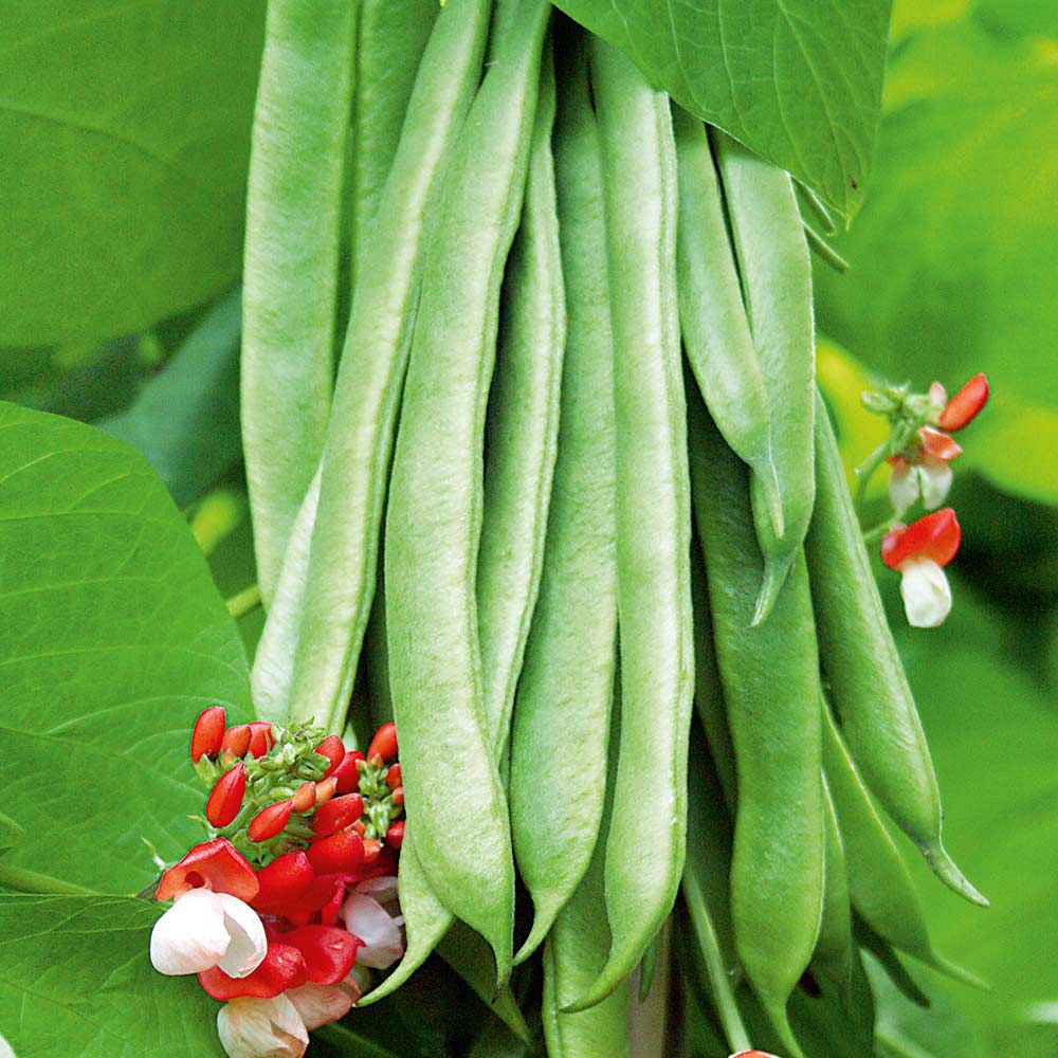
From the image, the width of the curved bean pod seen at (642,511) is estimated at 17 mm.
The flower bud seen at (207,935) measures 18 mm across.
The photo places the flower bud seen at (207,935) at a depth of 408 mm.
